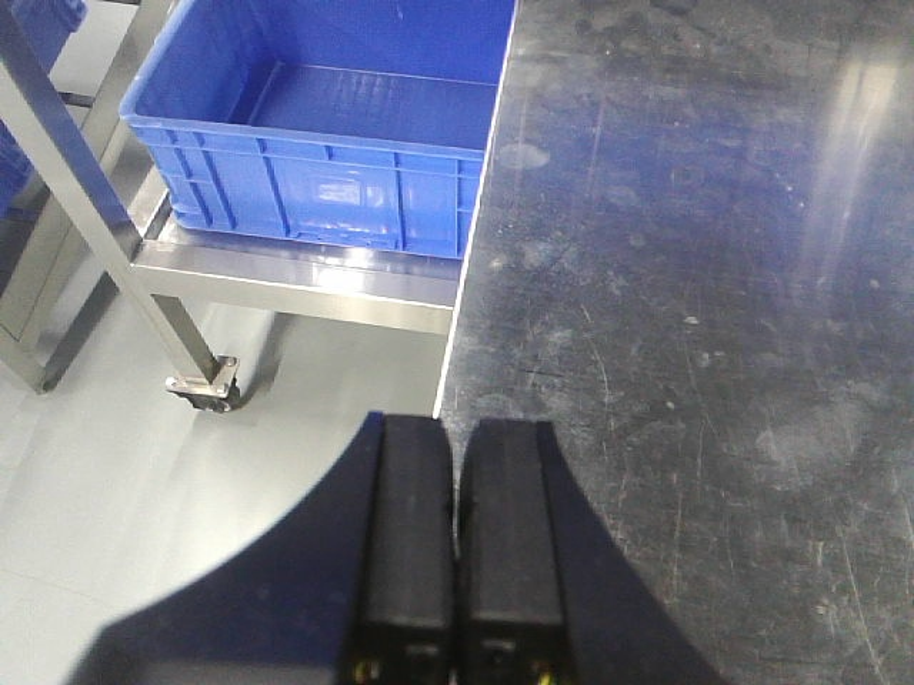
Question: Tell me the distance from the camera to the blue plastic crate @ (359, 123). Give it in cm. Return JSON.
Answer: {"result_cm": 94.5}

